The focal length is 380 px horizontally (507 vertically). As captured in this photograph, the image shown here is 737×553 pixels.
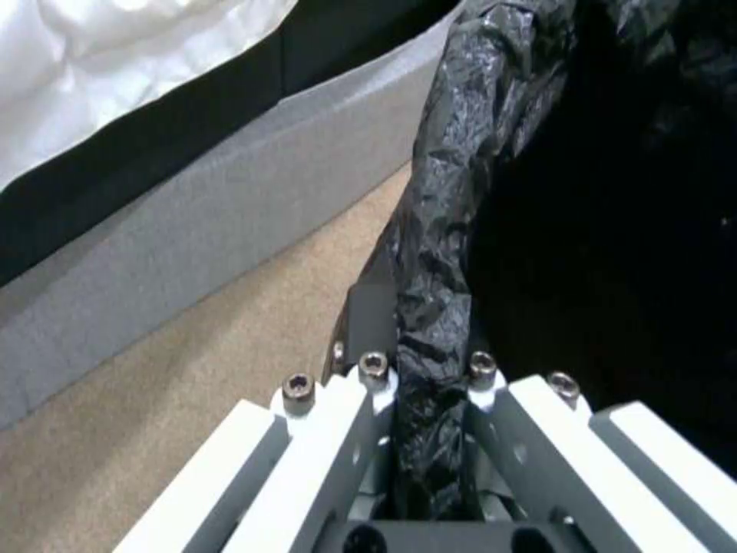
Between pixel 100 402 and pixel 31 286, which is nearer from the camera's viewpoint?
pixel 31 286

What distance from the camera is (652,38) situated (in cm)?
16.2

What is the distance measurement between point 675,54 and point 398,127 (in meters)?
0.56

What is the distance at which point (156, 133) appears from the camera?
36.4cm

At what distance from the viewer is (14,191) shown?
0.28 meters

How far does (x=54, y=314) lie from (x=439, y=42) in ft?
2.15

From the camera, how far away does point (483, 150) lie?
116 millimetres

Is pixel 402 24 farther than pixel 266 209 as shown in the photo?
Yes

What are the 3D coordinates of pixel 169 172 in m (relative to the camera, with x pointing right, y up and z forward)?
(-0.219, 0.085, 0.409)

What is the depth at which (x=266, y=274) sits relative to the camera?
1.958ft

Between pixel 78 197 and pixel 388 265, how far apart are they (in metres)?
0.34

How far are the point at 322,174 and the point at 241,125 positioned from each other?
156 mm

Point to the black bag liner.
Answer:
[437,230]

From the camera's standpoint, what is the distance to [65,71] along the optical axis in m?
0.25

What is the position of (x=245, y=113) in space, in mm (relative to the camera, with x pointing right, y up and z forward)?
(-153, 152, 464)

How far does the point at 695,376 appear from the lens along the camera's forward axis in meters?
0.20

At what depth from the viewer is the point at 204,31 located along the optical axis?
0.31m

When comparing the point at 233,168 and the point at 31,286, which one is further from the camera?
the point at 233,168
